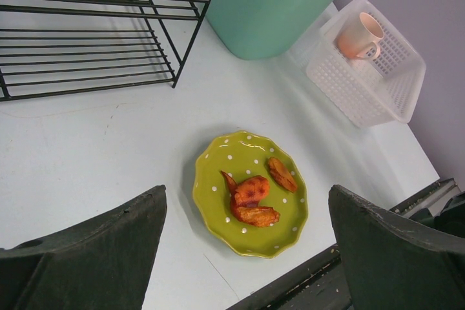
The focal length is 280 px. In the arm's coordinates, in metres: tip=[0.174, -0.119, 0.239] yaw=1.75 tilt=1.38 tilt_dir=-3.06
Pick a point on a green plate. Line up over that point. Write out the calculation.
Green plate: pixel (237, 154)
Where the gripper would land: (158, 253)
Error right in the picture ≈ 0.099 m
Error up in the picture ≈ 0.157 m
Picture right, in the arm's axes = (cos(yaw), sin(yaw)) = (cos(1.75), sin(1.75)) = (-0.178, 0.984)
Picture up, in the arm's axes = (-sin(yaw), cos(yaw)) = (-0.984, -0.178)
Move = error right × picture right + error up × picture up = 0.099 × (-0.178, 0.984) + 0.157 × (-0.984, -0.178) = (-0.172, 0.069) m
New position = tip + move = (0.174, -0.119) + (-0.172, 0.069) = (0.002, -0.050) m
Length of the move = √((-0.172)² + 0.069²) = 0.185 m
Lined up before moving (within 0.02 m)? 0.185 ≥ 0.02, so no
